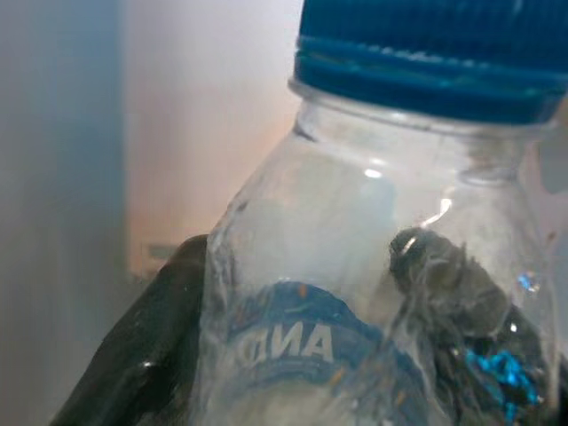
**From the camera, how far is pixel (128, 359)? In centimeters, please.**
~5.8 centimetres.

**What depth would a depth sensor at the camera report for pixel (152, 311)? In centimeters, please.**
~6.5 centimetres.

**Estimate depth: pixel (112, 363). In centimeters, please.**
~5.8 centimetres.

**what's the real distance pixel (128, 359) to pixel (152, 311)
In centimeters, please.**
~0.9 centimetres.

